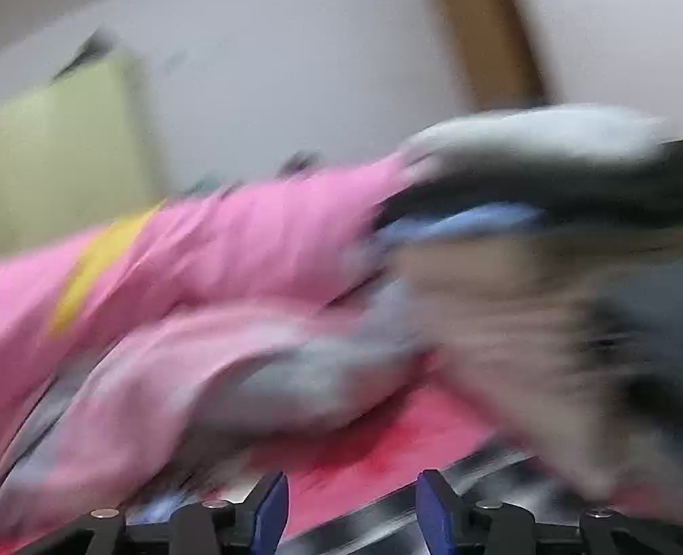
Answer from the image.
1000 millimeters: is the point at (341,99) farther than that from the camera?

Yep.

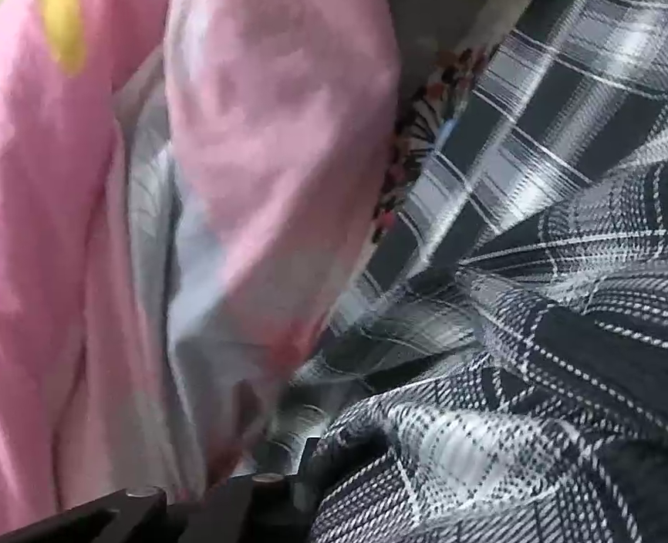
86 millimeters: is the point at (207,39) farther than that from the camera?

Yep.

